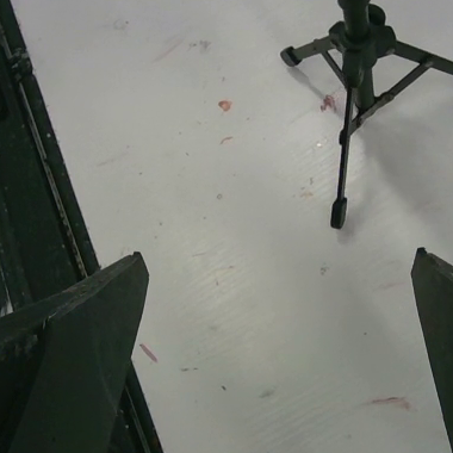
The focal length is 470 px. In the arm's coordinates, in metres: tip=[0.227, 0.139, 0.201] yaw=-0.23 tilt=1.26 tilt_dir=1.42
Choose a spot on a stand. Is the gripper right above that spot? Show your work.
Stand: at (361, 37)
Going straight down, the gripper lands at: (353, 332)
Error right in the picture ≈ 0.026 m
Error up in the picture ≈ 0.155 m
Picture right, in the arm's axes = (cos(yaw), sin(yaw)) = (cos(-0.23), sin(-0.23)) = (0.974, -0.228)
Picture up, in the arm's axes = (-sin(yaw), cos(yaw)) = (0.228, 0.974)
Move = error right × picture right + error up × picture up = 0.026 × (0.974, -0.228) + 0.155 × (0.228, 0.974) = (0.061, 0.145) m
Target = tip + move = (0.227, 0.139) + (0.061, 0.145) = (0.288, 0.284) m
Distance to move = √(0.061² + 0.145²) = 0.157 m
Lined up (within 0.02 m)? 0.157 ≥ 0.02, so no
